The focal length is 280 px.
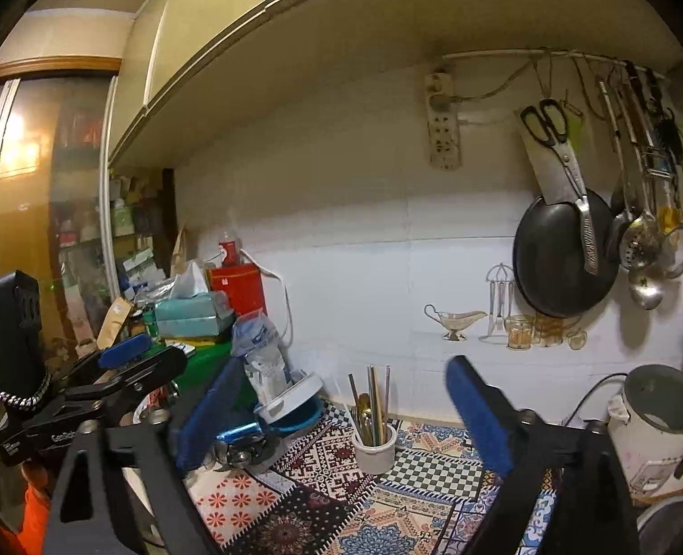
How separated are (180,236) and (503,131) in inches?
37.31

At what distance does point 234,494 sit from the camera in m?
0.425

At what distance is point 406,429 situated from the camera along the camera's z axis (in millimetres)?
603

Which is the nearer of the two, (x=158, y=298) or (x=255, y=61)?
(x=255, y=61)

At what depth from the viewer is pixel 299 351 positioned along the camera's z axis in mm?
769

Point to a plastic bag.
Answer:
[263, 352]

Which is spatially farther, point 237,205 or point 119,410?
point 237,205

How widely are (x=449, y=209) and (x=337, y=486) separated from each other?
0.609 meters

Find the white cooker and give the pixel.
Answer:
(654, 428)

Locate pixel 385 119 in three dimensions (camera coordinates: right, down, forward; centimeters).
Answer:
(9.3, -33.5, 51.7)

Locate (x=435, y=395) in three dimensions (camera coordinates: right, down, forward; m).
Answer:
(0.224, 0.279, 0.590)

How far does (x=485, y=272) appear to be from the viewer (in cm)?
49.1

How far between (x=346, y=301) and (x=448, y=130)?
1.449 ft

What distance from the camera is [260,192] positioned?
0.722 metres

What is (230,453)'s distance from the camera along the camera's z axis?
1.616ft

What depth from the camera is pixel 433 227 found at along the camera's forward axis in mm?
526

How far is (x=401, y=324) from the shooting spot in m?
0.602

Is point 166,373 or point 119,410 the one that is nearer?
point 119,410

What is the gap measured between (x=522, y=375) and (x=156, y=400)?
849 millimetres
